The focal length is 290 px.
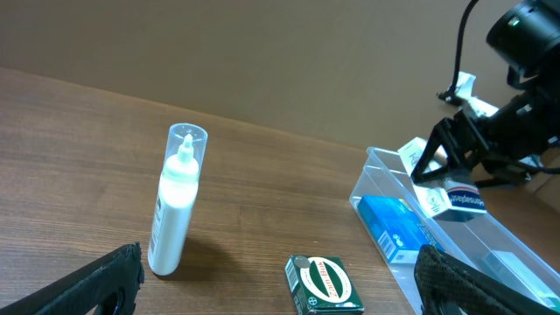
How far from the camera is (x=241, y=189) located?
417 millimetres

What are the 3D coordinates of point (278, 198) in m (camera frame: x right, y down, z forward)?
(-0.003, 0.060, 0.426)

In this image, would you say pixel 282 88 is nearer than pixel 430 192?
No

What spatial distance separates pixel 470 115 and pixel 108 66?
578mm

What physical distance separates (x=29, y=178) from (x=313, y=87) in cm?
48.7

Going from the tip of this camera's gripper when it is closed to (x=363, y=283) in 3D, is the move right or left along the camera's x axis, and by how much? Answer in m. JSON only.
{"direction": "right", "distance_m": 0.099}

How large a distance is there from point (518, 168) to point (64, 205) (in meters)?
0.494

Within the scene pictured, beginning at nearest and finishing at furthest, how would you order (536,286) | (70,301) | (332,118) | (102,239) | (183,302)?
(70,301)
(183,302)
(102,239)
(536,286)
(332,118)

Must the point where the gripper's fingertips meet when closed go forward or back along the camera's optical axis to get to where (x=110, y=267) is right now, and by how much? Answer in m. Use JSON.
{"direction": "back", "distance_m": 0.017}

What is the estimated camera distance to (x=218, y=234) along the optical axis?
32.8 cm

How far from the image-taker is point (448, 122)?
0.328m

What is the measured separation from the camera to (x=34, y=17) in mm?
458

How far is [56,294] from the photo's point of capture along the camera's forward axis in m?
0.062

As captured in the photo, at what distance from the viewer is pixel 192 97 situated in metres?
0.575

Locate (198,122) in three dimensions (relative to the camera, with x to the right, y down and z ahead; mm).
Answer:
(-160, -68, 549)

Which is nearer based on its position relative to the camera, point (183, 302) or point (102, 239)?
point (183, 302)

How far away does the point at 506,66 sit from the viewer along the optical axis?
649mm

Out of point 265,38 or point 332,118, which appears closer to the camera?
point 265,38

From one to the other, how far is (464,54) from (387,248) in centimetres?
49.3

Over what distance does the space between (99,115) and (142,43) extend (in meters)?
0.153

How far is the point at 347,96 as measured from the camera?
630mm

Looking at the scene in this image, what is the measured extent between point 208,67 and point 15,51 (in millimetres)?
319

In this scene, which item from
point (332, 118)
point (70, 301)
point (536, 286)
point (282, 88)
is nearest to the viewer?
point (70, 301)

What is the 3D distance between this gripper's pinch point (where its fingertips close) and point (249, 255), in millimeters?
237

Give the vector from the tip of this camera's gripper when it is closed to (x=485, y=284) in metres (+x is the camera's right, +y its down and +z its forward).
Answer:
(0.049, -0.004, -0.029)

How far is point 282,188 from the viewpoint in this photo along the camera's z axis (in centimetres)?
45.3

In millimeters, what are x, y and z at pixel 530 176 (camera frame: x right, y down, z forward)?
(291, 21, 328)
